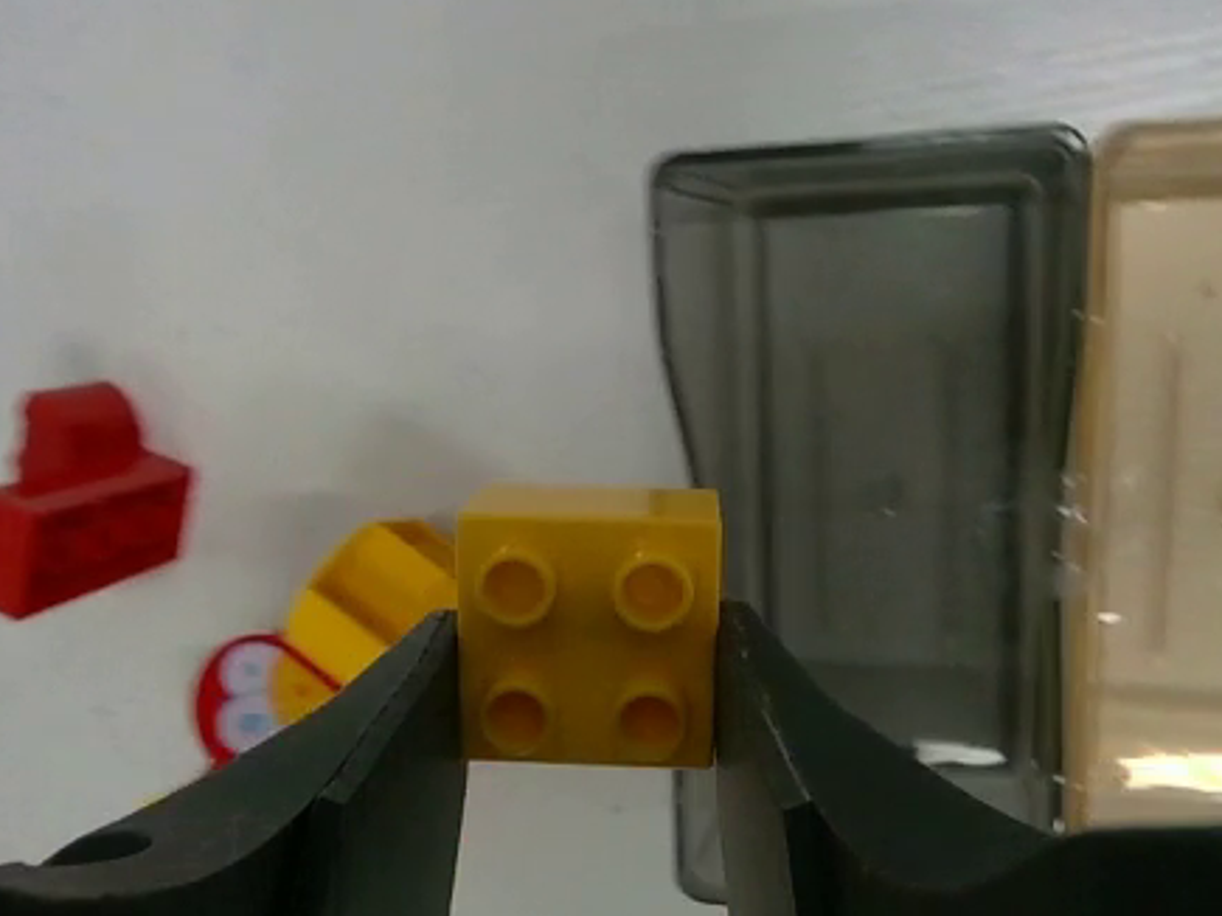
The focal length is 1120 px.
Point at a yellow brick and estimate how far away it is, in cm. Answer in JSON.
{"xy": [585, 583], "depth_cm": 13.1}
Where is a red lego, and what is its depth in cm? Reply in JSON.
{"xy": [85, 518], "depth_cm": 30.3}
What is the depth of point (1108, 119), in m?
0.247
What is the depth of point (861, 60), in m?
0.260
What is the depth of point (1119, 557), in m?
0.265
